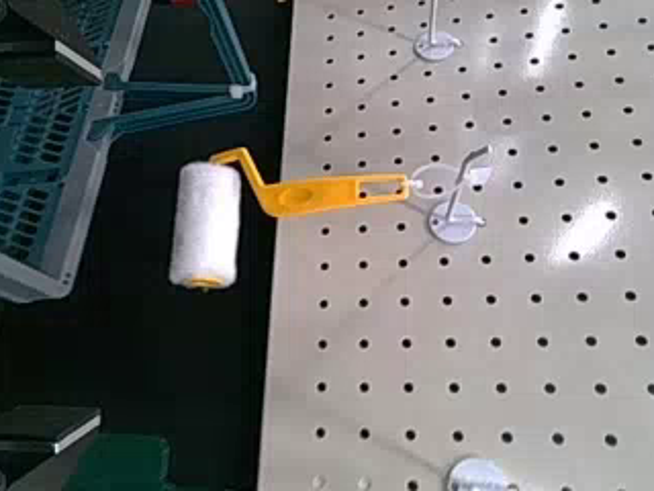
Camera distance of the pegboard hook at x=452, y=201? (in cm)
28.4 cm.
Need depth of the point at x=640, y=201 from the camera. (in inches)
12.0 in.
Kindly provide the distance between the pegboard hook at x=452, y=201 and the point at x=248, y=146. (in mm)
203 mm.
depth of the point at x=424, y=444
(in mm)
267 mm.
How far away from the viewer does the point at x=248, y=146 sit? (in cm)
40.4 cm.
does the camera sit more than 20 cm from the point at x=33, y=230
Yes.
